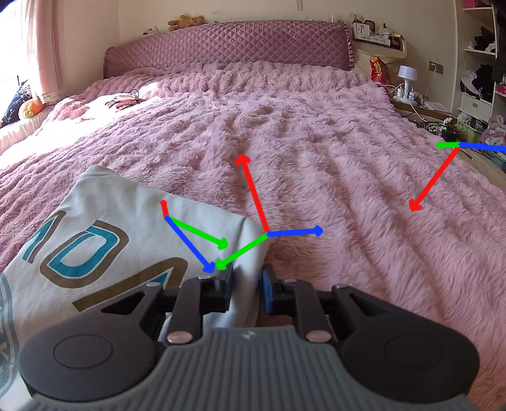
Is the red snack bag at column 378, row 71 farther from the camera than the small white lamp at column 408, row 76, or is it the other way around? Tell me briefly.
Farther: the red snack bag
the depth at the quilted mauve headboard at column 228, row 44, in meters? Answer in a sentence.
It's roughly 1.384 metres from the lens.
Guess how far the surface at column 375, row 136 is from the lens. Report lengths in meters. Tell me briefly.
Roughly 0.440 metres from the viewpoint.
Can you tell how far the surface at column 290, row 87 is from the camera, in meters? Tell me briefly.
1.097 metres or so.
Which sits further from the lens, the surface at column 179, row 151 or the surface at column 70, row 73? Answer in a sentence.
The surface at column 70, row 73 is the more distant one.
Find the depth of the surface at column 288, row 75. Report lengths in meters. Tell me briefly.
Approximately 1.149 metres.
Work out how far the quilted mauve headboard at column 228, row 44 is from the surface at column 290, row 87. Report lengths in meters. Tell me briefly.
About 0.728 metres.
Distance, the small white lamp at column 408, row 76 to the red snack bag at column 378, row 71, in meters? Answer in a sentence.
The distance is about 0.400 metres.
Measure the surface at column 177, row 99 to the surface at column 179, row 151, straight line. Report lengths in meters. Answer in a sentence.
The distance is about 0.820 metres.
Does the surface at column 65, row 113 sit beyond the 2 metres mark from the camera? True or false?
False.
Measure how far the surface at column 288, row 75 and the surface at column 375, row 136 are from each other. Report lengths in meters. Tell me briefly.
roughly 0.931 metres
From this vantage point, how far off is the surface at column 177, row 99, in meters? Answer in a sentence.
I'd estimate 1.035 metres.
